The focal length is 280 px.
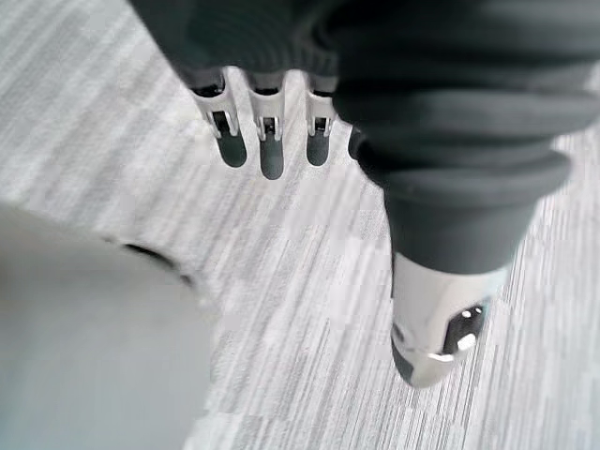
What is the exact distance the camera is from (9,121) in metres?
0.457

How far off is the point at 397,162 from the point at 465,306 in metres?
0.078

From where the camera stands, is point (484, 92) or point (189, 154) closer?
point (484, 92)

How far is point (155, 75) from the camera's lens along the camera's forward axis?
583 mm

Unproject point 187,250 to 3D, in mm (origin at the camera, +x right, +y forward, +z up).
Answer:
(-248, 583, -37)

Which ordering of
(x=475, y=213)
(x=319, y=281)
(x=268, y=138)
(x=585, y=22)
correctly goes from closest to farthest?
(x=585, y=22) < (x=475, y=213) < (x=268, y=138) < (x=319, y=281)

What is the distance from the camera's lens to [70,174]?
494 mm

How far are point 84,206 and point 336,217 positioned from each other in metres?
0.553

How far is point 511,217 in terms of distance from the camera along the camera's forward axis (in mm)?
109

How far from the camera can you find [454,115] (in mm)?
90

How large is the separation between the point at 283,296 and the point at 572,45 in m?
0.656

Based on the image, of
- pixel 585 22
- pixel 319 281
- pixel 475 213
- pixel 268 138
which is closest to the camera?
pixel 585 22

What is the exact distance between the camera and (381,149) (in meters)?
0.109

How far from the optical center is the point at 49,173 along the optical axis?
1.567 feet

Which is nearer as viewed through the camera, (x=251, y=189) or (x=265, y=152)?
(x=265, y=152)

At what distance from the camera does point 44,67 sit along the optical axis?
0.489 m

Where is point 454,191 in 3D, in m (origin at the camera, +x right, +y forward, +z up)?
(0.054, 0.104, 0.015)

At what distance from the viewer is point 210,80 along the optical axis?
0.406ft

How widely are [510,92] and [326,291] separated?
69.3 cm

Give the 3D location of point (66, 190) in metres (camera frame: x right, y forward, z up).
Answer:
(-0.415, 0.488, 0.072)

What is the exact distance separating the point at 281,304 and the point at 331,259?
0.184 meters

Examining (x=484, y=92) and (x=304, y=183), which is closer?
(x=484, y=92)

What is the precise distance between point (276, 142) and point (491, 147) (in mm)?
120
